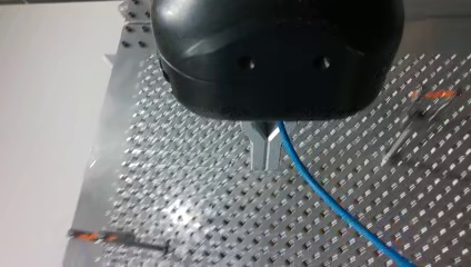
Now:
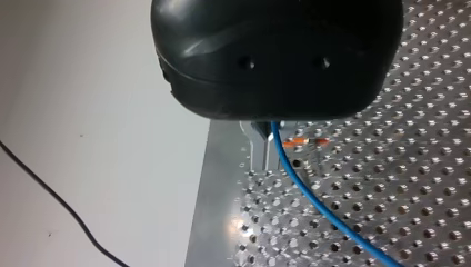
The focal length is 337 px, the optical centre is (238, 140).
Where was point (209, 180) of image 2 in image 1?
[78, 226]
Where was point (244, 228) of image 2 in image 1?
out of view
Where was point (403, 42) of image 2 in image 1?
hidden
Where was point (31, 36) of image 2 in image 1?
out of view
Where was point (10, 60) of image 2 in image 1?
out of view
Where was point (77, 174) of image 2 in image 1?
out of view
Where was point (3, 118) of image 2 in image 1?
out of view
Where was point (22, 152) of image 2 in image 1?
out of view
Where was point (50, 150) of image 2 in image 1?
out of view
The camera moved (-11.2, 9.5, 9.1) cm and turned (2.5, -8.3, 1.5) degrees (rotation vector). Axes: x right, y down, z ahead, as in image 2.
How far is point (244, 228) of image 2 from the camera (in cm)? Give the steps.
Same point in image 1: out of view, so can't triangulate
Depth by eye ~ 35.5 cm
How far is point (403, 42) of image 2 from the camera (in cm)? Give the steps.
Same point in image 1: hidden, so can't triangulate
Depth by eye ~ 38.8 cm
